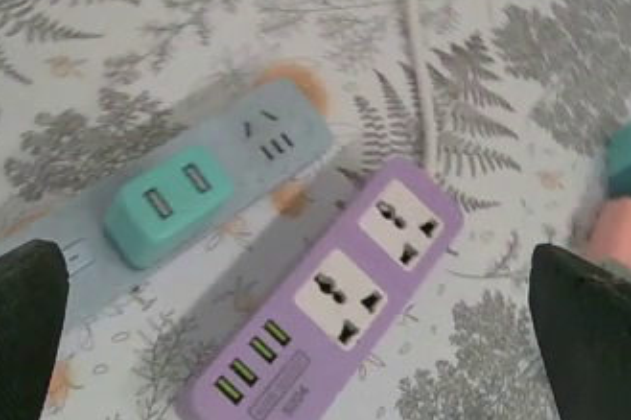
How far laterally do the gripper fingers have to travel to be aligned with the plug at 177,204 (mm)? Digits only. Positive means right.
-43

